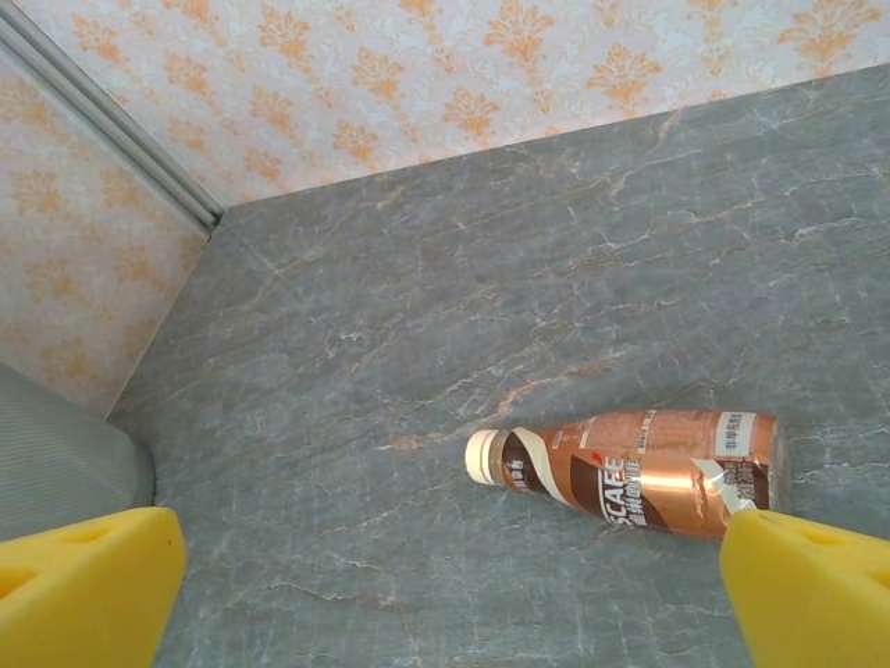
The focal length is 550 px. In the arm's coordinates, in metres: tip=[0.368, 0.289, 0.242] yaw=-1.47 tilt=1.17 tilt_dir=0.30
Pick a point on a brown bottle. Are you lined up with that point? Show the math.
Brown bottle: pixel (632, 475)
Spot straight below the gripper: below the image
Error right in the image ≈ 0.011 m
Error up in the image ≈ 0.072 m
Image right, in the arm's axes = (cos(yaw), sin(yaw)) = (cos(-1.47), sin(-1.47)) = (0.101, -0.995)
Image up, in the arm's axes = (-sin(yaw), cos(yaw)) = (0.995, 0.101)
Move = error right × image right + error up × image up = 0.011 × (0.101, -0.995) + 0.072 × (0.995, 0.101) = (0.073, -0.004) m
Goal = tip + move = (0.368, 0.289) + (0.073, -0.004) = (0.441, 0.285) m
Length of the move = √(0.073² + (-0.004)²) = 0.073 m
Lined up (within 0.02 m)? 0.073 ≥ 0.02, so no
